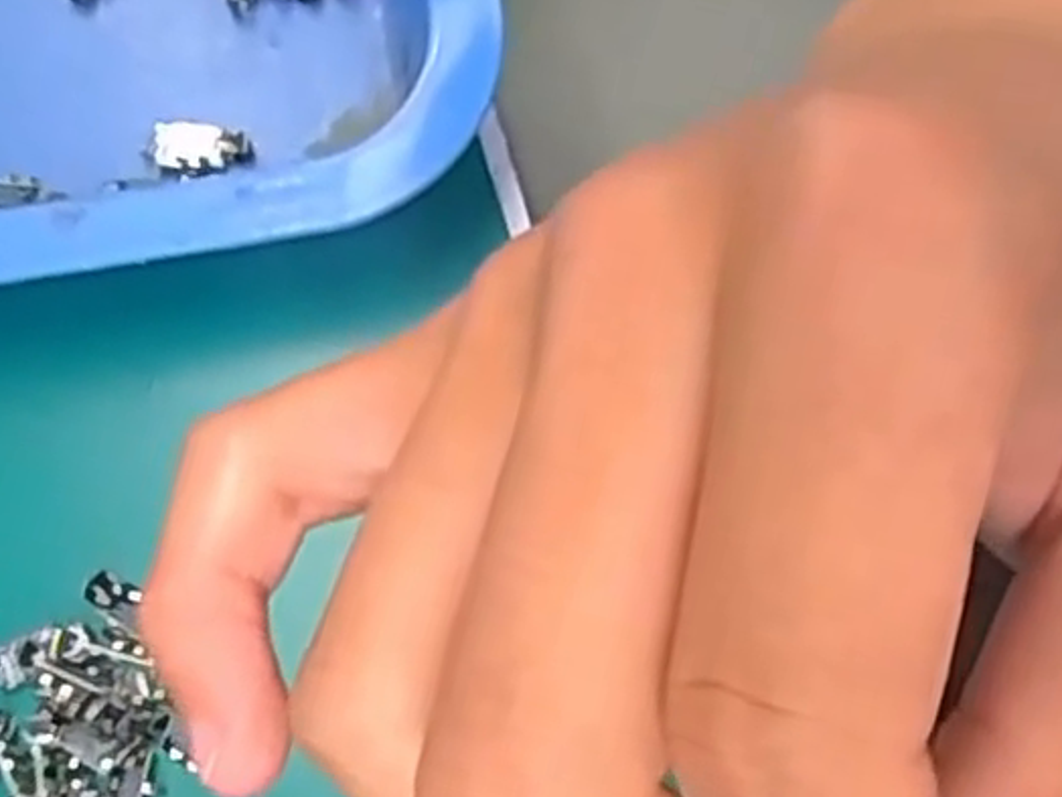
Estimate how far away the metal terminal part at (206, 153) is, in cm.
31.7
